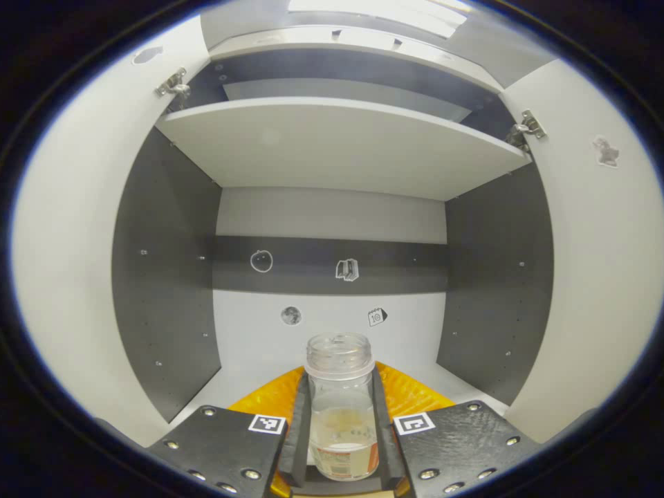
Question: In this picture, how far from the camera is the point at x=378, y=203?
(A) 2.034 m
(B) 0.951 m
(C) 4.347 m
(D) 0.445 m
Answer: D

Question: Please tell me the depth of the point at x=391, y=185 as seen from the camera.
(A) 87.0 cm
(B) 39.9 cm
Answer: B

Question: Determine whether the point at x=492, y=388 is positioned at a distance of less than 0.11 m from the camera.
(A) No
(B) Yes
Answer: A

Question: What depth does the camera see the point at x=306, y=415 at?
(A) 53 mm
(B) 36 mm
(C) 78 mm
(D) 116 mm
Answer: C

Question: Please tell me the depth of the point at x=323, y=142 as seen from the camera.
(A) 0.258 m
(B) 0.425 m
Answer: A

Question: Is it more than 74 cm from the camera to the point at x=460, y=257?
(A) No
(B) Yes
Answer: A

